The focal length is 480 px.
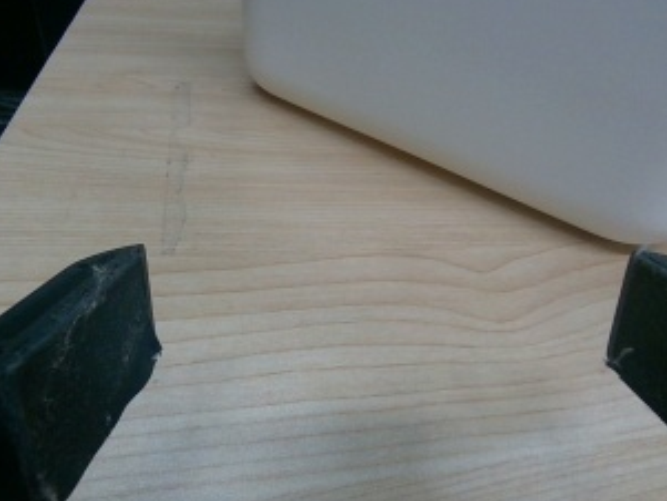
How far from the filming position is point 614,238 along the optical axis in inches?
7.91

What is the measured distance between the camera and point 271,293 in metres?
0.171

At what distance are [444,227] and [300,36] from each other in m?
0.114

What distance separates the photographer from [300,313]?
0.166 m

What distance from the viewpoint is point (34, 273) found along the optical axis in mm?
167

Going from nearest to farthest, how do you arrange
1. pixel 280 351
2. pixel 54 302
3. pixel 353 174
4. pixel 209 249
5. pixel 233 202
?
pixel 54 302, pixel 280 351, pixel 209 249, pixel 233 202, pixel 353 174

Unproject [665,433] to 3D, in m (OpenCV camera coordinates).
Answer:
(0.102, 0.056, 0.145)

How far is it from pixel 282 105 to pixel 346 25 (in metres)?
0.077

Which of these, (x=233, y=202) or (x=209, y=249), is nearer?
(x=209, y=249)

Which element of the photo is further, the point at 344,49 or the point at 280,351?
the point at 344,49

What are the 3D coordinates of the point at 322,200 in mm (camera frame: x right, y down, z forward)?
(-5, -22, 215)

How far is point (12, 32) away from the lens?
116.3cm

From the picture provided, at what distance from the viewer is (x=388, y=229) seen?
0.205m

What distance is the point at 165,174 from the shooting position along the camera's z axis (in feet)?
0.717

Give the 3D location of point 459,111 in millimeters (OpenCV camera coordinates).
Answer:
(54, -59, 204)

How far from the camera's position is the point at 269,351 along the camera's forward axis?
0.153 m

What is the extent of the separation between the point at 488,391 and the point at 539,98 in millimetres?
110

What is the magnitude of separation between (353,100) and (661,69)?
12.6 centimetres

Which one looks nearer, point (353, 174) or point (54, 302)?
point (54, 302)

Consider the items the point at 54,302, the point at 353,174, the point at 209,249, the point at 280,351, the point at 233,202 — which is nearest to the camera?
the point at 54,302

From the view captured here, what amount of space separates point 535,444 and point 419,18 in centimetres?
15.9

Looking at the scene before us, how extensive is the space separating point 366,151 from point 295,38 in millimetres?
64

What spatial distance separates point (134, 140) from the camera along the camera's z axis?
23.7 cm
